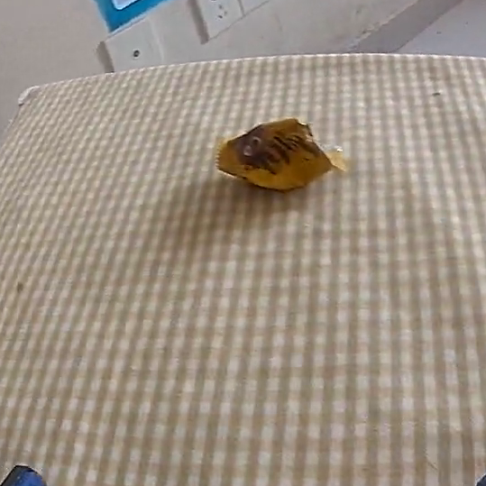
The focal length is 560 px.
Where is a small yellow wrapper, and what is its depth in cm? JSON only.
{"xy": [276, 155], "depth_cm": 32.3}
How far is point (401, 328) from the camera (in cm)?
26.1
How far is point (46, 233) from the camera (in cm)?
35.4
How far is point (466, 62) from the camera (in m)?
0.379
